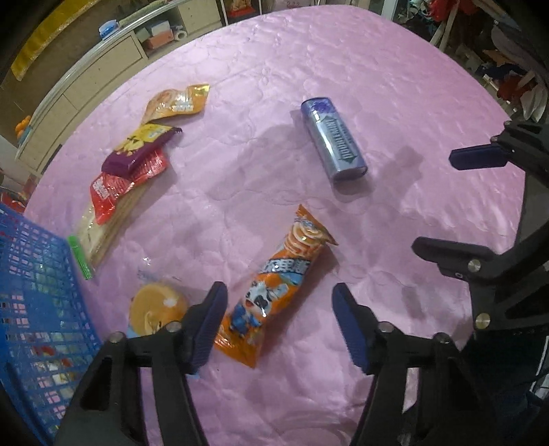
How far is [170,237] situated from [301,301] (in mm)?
112

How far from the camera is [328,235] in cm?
13.2

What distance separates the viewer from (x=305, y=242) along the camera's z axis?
127 mm

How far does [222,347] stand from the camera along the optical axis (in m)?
0.120

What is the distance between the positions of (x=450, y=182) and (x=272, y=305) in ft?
0.665

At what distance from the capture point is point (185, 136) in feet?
0.591

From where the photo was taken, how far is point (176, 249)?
0.498ft

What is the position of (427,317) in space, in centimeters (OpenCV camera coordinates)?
(12.0, 7.1, 12.7)

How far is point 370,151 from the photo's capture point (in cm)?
16.6

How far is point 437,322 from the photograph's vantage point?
0.125 m

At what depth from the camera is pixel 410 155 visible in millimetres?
164

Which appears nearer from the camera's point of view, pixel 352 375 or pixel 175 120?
pixel 352 375

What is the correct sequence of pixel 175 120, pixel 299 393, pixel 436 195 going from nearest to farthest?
pixel 299 393 < pixel 436 195 < pixel 175 120

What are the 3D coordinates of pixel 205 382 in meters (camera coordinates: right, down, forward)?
(-0.056, 0.118, 0.124)

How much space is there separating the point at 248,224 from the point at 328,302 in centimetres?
8.0

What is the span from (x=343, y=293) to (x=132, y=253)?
0.556 feet

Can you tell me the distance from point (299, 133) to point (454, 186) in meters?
0.166

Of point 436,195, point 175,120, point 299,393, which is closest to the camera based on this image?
point 299,393

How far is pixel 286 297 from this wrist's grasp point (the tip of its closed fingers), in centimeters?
1.0

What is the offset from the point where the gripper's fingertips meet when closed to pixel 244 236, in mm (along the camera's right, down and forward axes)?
(-24, -30, 21)

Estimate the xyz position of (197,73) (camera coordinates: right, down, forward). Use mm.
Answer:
(-109, -210, 211)

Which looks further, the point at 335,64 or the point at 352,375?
the point at 335,64

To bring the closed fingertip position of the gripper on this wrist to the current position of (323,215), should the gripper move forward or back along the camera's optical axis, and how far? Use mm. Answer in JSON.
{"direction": "forward", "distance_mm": 22}

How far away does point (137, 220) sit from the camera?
0.525 ft

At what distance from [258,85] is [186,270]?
20.4 centimetres

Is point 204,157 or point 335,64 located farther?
point 335,64

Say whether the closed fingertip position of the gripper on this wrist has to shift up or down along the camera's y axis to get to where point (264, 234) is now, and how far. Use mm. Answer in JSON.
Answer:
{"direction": "up", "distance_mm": 31}
